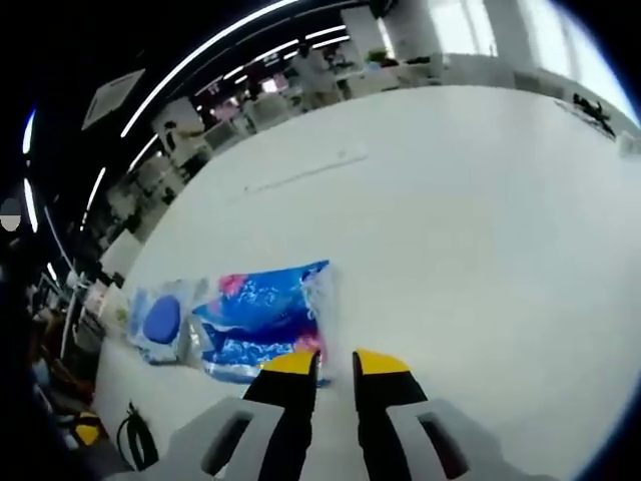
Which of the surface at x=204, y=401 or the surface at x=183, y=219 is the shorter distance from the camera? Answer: The surface at x=204, y=401
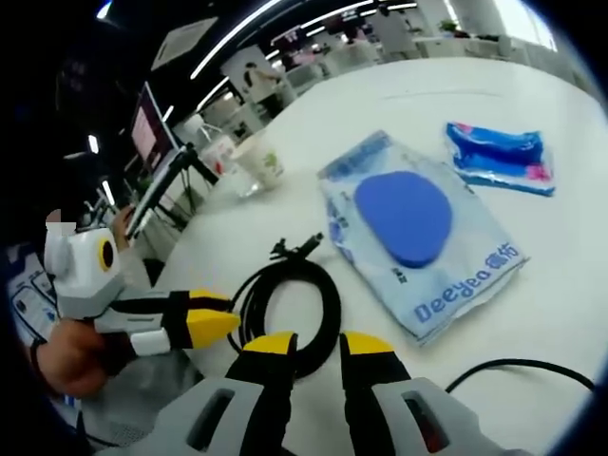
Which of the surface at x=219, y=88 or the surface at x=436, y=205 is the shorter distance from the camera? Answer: The surface at x=436, y=205
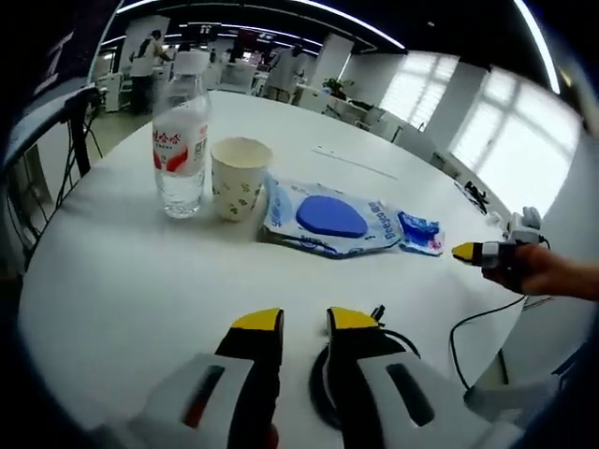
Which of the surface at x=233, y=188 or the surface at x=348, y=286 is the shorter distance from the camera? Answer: The surface at x=233, y=188
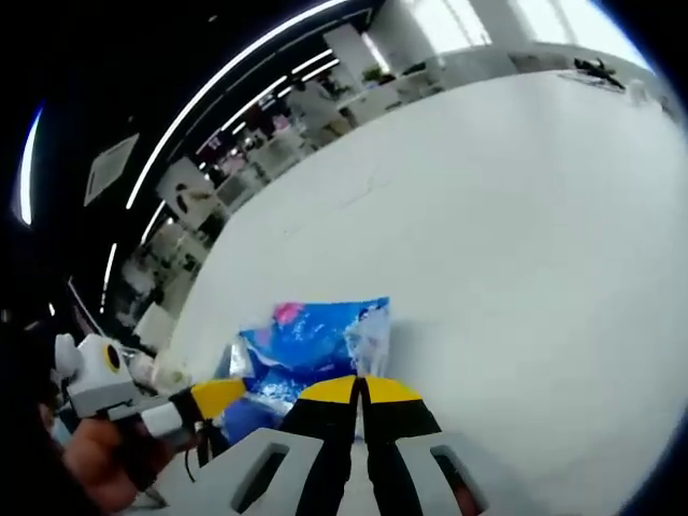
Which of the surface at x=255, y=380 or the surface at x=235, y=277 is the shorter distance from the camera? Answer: The surface at x=255, y=380
